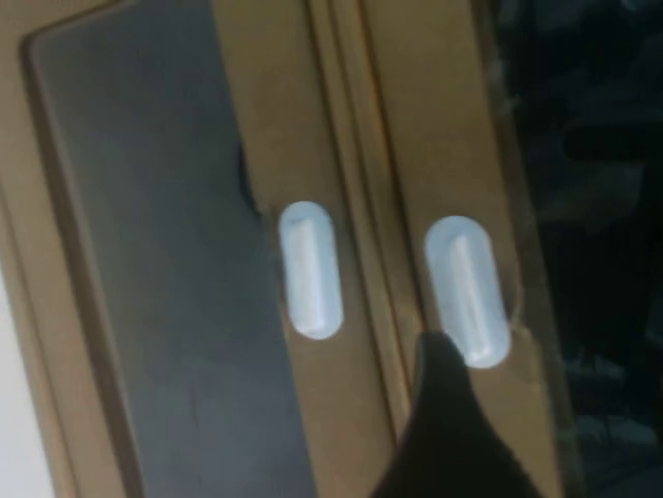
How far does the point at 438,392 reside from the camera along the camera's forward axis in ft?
0.293

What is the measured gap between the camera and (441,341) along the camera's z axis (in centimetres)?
10.8

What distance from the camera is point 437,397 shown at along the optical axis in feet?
0.288
